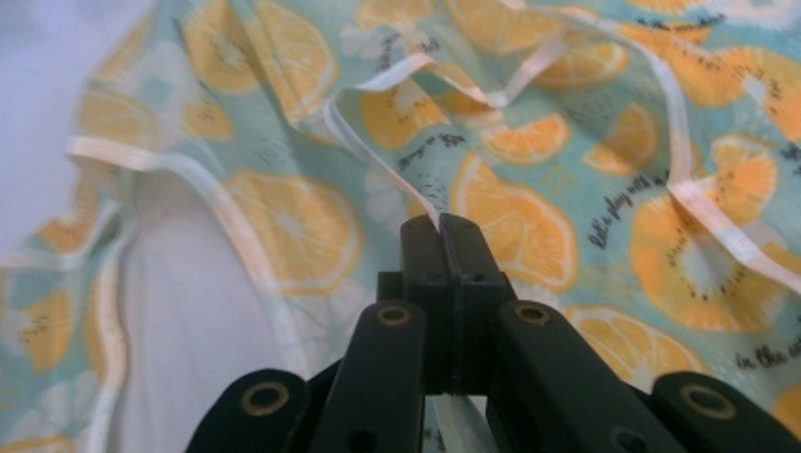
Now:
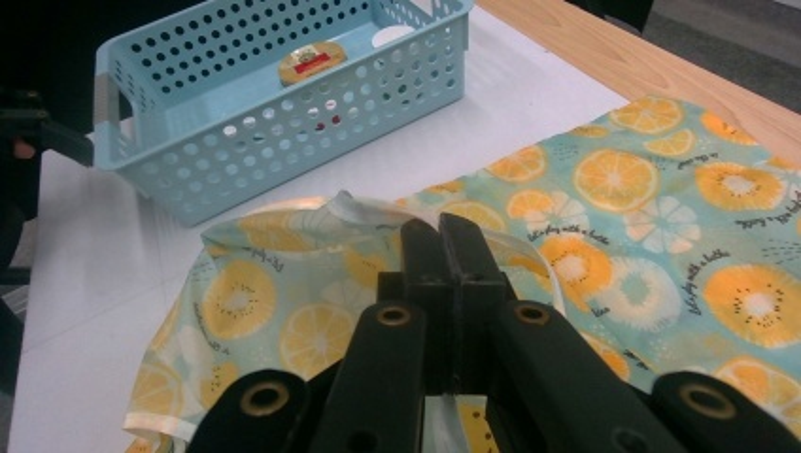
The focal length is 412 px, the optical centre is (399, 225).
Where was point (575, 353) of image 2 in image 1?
on the gripper
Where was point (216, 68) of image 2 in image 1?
out of view
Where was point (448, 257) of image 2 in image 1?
on the gripper
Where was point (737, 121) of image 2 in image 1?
out of view
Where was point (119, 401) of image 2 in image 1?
[54, 139]
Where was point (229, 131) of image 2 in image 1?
out of view
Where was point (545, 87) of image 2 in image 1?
out of view
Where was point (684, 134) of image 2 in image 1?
out of view
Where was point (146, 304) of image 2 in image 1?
[81, 40]
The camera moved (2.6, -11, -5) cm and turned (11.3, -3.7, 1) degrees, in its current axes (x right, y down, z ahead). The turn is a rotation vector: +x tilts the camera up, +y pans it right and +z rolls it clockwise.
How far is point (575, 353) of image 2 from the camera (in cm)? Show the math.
Same point in image 1: it moves with the camera, so can't triangulate
Estimated depth ~ 6.2 cm
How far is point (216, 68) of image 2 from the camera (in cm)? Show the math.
Same point in image 1: out of view, so can't triangulate
Estimated depth ~ 44.4 cm
